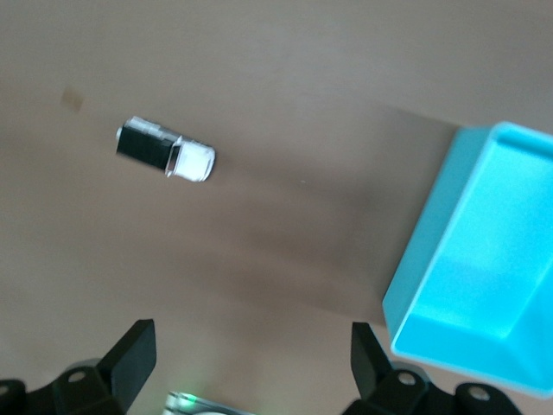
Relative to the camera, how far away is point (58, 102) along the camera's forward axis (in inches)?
18.63

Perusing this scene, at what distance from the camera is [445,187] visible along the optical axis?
1.461 ft

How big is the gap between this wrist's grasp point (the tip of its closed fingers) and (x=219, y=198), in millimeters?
359

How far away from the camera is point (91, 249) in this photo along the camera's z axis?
542 mm

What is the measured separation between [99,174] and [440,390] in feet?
1.720

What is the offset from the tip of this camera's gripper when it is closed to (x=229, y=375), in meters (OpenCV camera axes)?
(-0.079, 0.245, 0.444)

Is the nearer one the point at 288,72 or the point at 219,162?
the point at 288,72

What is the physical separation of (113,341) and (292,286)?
34.2cm

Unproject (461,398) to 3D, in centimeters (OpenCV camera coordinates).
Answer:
(5.2, 5.4, 9.5)

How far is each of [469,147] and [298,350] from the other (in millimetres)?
418

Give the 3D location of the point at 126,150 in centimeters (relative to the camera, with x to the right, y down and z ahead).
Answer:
(-20.2, -7.8, 44.3)

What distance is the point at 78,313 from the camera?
1.910 feet

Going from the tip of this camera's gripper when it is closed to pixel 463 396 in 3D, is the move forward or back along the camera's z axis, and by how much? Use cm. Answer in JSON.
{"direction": "back", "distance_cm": 6.8}

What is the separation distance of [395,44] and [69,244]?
57.3 cm

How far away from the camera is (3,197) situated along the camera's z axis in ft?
1.710

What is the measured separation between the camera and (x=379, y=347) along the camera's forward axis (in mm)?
125

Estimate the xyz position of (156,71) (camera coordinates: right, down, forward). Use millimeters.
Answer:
(-167, -188, 455)

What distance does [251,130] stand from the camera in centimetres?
47.3

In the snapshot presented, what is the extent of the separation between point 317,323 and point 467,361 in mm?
226

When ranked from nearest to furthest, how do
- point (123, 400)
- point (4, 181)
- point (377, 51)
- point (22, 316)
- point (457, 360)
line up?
1. point (123, 400)
2. point (377, 51)
3. point (457, 360)
4. point (4, 181)
5. point (22, 316)

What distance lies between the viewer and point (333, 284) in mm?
539

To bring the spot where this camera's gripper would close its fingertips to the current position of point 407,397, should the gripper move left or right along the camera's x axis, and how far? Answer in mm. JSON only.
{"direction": "right", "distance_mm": 48}

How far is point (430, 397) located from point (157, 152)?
16.55 inches

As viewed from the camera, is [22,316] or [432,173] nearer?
[432,173]

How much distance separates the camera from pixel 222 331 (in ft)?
1.897

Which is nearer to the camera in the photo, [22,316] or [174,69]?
[174,69]

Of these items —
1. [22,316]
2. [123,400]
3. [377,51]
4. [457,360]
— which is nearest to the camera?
[123,400]
